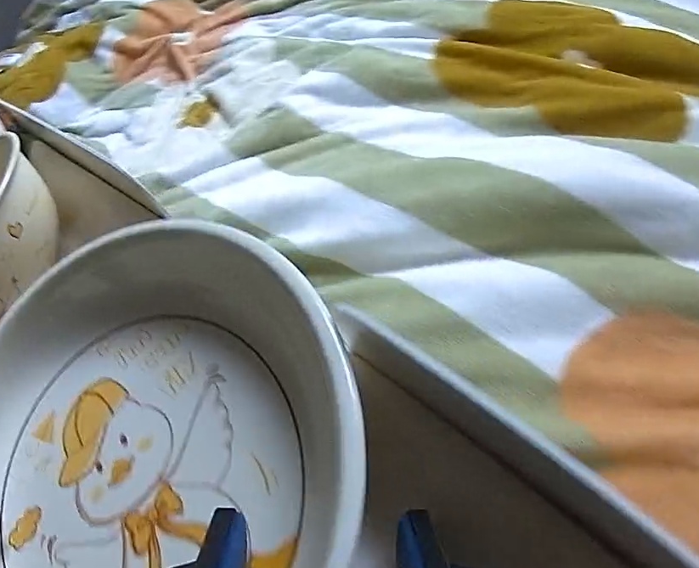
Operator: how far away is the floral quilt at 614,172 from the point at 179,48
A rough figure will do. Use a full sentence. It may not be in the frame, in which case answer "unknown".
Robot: As the crow flies, the point at 179,48 to the floral quilt at 614,172 is 0.64 m.
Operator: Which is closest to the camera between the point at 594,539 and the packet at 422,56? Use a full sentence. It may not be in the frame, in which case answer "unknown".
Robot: unknown
